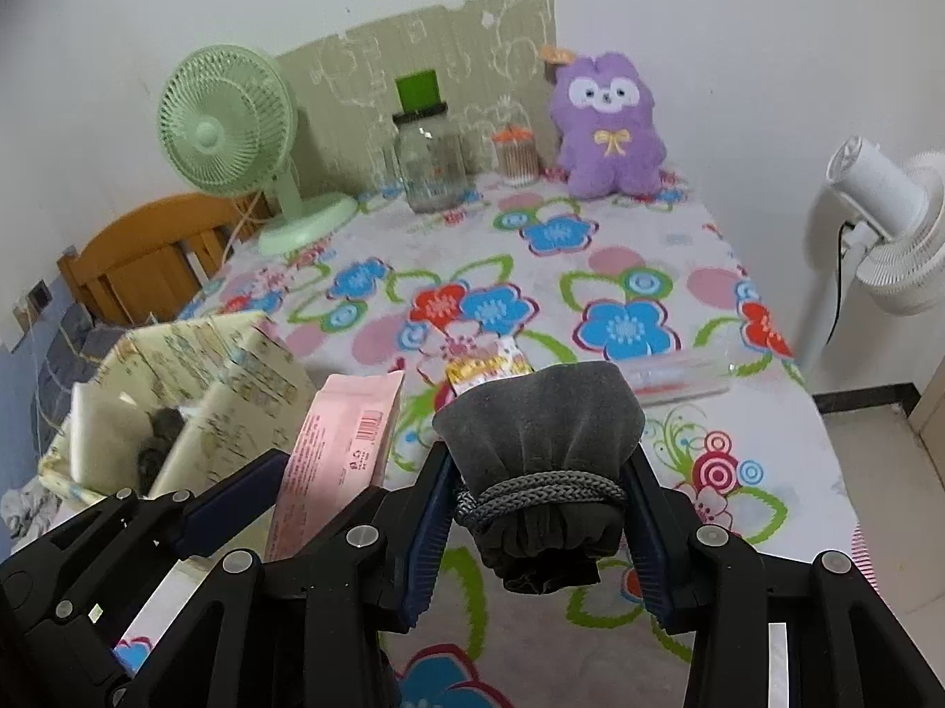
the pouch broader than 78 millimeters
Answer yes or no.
No.
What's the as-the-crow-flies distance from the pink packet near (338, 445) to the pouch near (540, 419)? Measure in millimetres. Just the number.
86
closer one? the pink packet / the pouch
pouch
